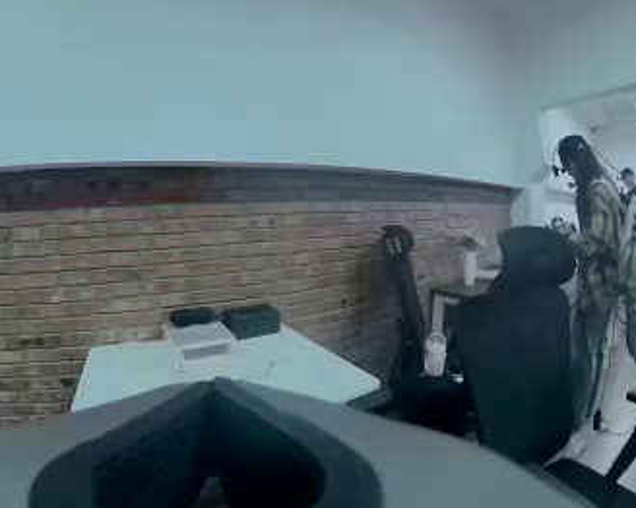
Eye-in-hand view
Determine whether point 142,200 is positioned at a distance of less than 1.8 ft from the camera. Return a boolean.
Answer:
false
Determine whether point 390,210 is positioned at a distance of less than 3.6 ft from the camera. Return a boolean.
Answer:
false
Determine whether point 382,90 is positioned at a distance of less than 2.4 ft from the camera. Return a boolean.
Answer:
false
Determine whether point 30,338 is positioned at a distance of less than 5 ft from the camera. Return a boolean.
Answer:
true
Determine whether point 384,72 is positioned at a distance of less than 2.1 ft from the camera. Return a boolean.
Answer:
false
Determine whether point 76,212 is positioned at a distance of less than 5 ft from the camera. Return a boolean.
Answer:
true
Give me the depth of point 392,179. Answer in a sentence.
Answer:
The camera is separated from point 392,179 by 5.5 ft.
